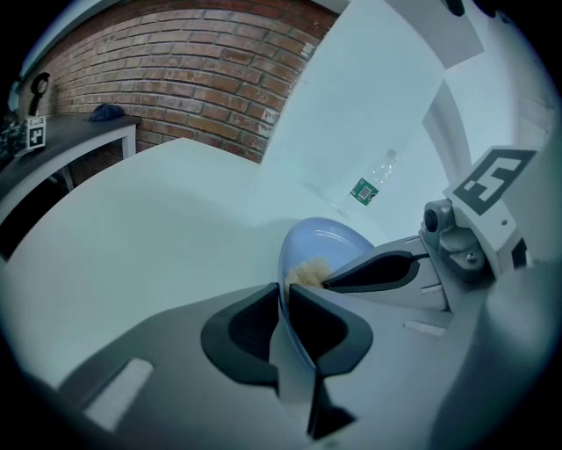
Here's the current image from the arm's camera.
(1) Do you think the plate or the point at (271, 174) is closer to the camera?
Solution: The plate
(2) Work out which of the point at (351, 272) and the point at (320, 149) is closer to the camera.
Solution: The point at (351, 272)
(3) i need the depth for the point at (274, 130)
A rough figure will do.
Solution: 32 cm
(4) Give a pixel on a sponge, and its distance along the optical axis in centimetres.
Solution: (308, 274), 13 cm
